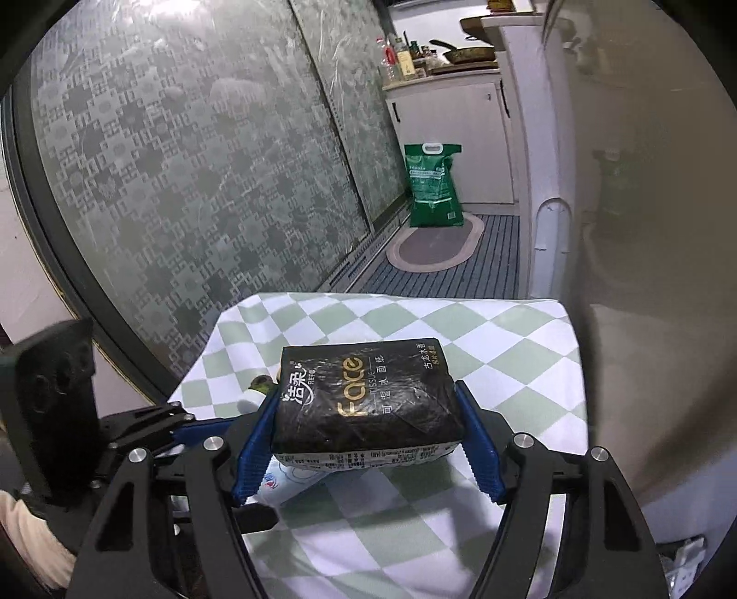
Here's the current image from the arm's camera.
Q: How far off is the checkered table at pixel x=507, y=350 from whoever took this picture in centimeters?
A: About 15.7 cm from the camera.
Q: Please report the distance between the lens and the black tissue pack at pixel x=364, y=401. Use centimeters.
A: 9.7 cm.
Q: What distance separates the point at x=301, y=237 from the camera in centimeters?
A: It's roughly 81.5 cm from the lens.
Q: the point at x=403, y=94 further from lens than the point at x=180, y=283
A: Yes.
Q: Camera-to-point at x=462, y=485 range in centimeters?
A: Depth: 10.8 cm.
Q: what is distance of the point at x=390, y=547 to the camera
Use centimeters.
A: Estimated at 9.1 cm.
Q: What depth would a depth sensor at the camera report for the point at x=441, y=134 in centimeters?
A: About 109.0 cm.
